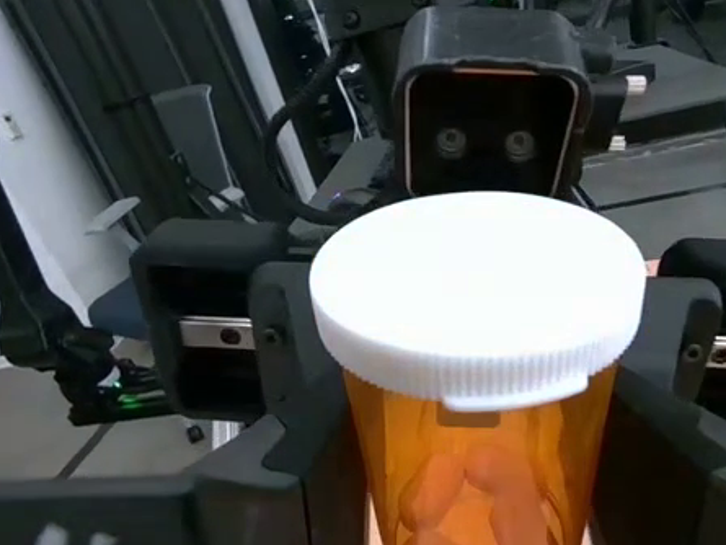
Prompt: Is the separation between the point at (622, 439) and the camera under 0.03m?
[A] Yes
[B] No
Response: [B]

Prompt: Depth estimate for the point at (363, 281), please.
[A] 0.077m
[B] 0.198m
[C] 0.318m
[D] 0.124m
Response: [A]

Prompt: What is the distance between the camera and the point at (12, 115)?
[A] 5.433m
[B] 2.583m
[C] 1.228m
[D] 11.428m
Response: [B]

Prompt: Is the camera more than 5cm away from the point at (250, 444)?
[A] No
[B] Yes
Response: [B]

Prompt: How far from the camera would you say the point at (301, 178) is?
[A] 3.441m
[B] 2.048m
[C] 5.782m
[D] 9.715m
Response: [A]

